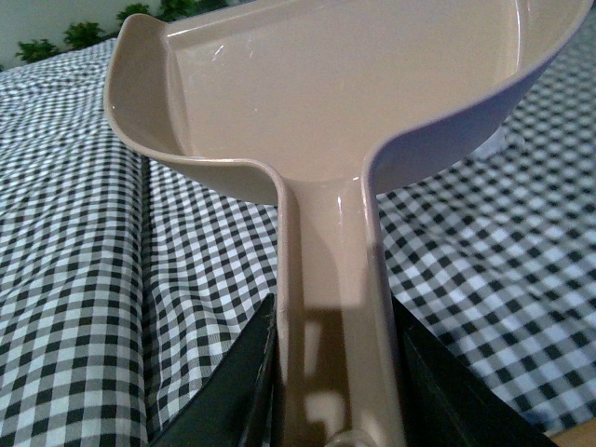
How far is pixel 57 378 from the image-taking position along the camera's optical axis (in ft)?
0.93

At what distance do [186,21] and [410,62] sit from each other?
5.92 inches

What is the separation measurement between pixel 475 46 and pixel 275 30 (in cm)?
11.7

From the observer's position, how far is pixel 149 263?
0.46m

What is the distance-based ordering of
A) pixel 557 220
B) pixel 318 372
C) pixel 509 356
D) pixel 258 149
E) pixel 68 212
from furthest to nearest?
pixel 68 212, pixel 557 220, pixel 509 356, pixel 258 149, pixel 318 372

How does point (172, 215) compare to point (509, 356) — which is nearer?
point (509, 356)

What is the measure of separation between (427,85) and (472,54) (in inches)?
1.00

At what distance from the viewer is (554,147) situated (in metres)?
0.43

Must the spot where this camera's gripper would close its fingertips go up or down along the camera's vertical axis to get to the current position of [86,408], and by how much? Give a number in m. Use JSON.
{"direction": "down", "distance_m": 0.113}

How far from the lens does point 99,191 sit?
49.5 cm

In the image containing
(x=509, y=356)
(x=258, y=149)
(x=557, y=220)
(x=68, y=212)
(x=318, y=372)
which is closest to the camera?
(x=318, y=372)

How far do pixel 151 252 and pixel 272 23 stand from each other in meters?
0.34

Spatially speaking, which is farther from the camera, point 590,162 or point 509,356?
point 590,162

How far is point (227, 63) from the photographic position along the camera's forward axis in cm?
23.0

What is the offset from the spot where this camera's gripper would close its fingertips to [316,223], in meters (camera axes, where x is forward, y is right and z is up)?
(0.006, -0.005, 0.020)

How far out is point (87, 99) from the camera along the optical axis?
2.647 feet

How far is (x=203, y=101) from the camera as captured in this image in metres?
0.22

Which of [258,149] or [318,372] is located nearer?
[318,372]

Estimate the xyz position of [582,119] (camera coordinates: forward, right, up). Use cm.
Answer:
(45.6, 35.3, 13.5)

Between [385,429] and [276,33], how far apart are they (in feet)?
0.74

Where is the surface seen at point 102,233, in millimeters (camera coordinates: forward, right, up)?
(427, -224, -6)

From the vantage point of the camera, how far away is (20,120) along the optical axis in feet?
2.57

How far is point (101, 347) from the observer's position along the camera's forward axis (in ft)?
1.01

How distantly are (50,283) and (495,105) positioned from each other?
406 mm

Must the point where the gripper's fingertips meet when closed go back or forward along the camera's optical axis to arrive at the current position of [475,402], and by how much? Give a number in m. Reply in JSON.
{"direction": "back", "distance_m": 0.038}

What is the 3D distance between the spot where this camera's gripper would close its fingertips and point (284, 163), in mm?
101

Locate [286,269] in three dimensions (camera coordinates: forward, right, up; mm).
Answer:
(92, -3, -10)
